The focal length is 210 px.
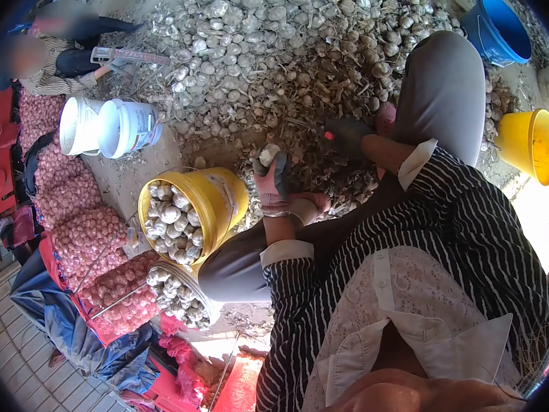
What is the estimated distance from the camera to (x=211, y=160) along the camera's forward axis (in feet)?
2.77

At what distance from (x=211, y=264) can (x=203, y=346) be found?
1571 millimetres

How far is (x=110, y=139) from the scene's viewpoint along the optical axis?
2.150 feet

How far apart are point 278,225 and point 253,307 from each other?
0.83m

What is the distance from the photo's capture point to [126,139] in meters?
0.67

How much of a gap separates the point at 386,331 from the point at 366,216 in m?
0.26

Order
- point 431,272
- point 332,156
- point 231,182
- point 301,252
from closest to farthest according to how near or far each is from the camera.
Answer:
1. point 431,272
2. point 301,252
3. point 332,156
4. point 231,182

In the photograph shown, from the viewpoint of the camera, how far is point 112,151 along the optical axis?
0.68 metres

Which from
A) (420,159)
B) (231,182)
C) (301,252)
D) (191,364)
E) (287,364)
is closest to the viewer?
(287,364)

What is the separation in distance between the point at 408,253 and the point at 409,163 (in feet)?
0.49

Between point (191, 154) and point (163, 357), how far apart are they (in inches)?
115.30

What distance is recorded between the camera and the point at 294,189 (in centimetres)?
73.2

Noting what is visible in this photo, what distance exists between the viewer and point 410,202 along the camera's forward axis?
0.34 metres

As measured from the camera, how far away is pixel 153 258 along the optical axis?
0.93 meters

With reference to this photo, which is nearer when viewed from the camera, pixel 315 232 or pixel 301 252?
pixel 301 252

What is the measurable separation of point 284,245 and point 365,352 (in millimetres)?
282

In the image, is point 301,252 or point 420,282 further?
point 301,252

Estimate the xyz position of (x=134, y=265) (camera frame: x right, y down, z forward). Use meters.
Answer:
(-0.664, 0.284, 0.815)

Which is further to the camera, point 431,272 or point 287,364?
point 287,364

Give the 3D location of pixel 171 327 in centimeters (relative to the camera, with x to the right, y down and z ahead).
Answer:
(-87.0, 103.5, 141.0)

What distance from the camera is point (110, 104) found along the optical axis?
59.4cm

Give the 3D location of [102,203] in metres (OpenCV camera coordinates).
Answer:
(-1.323, -0.013, 1.218)

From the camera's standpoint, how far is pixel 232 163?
83.2 centimetres
